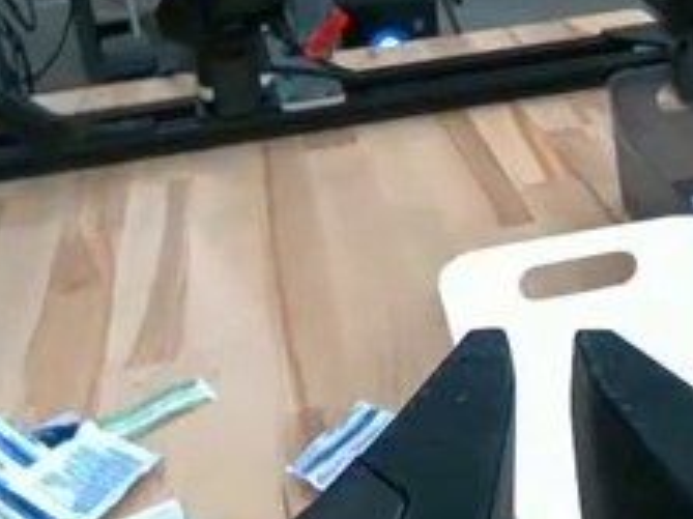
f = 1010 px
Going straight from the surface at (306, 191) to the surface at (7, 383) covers 0.244 m.
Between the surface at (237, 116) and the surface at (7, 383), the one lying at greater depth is the surface at (237, 116).
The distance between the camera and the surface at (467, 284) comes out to 0.441 m.
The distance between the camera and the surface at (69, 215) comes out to 0.728 m.
